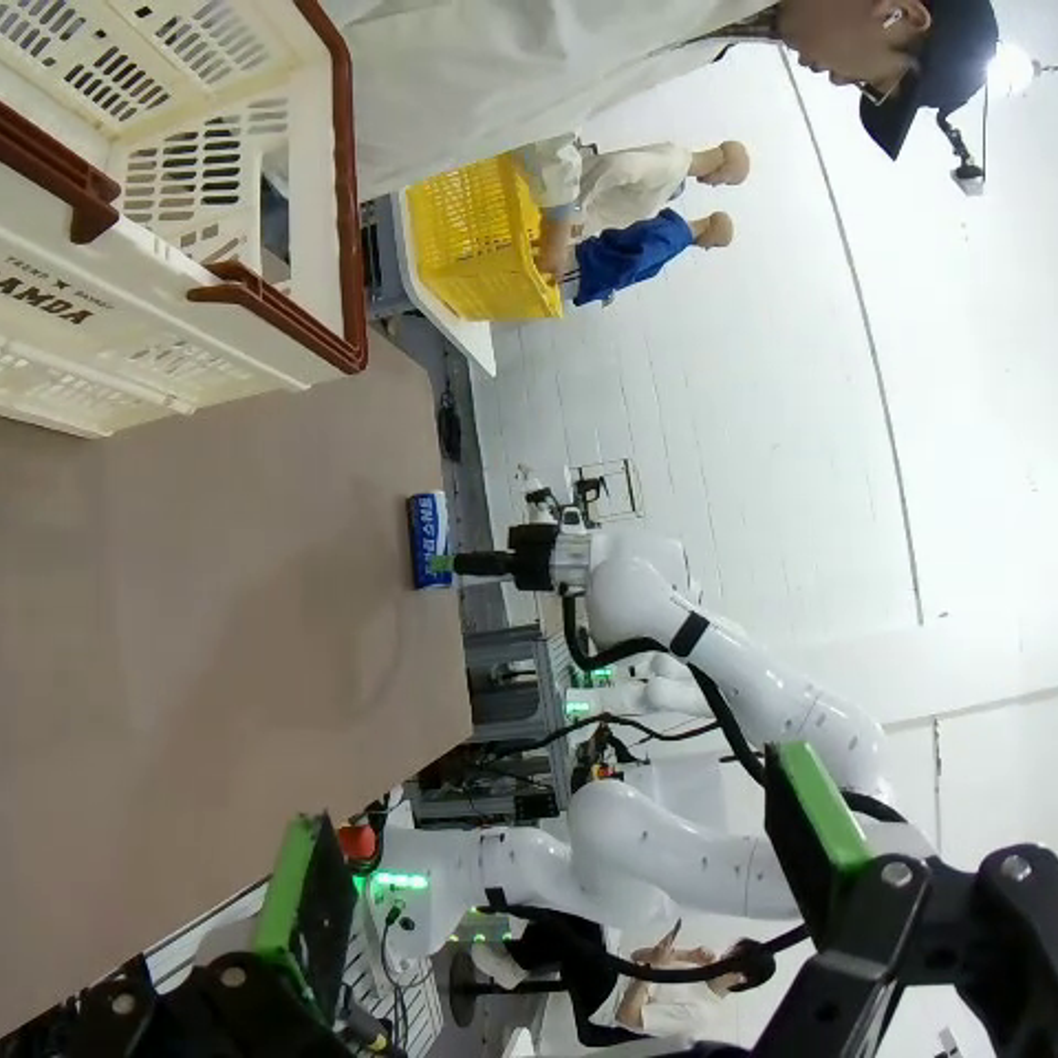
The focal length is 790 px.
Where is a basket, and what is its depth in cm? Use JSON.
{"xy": [27, 309], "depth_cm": 28.7}
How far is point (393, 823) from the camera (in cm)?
118.9
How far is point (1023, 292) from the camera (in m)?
4.07
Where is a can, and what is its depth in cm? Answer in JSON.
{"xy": [428, 541], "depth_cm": 109.2}
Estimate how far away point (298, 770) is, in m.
0.70
